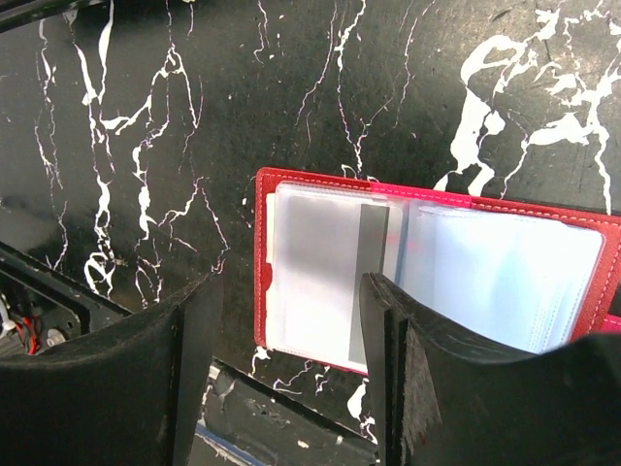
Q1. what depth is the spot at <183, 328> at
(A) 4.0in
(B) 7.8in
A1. (A)

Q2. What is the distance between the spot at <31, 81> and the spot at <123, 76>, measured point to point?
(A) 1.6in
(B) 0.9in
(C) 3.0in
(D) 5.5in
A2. (C)

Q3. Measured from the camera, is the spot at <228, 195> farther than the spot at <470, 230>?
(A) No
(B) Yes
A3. (B)

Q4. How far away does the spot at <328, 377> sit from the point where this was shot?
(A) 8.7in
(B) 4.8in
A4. (A)

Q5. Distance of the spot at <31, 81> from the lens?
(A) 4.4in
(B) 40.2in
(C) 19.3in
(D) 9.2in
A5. (D)

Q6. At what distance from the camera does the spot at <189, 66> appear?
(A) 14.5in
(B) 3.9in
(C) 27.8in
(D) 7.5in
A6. (D)

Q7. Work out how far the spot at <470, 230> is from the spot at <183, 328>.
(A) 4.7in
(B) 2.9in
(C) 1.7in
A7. (A)

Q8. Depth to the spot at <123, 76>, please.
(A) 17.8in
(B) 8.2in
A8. (B)

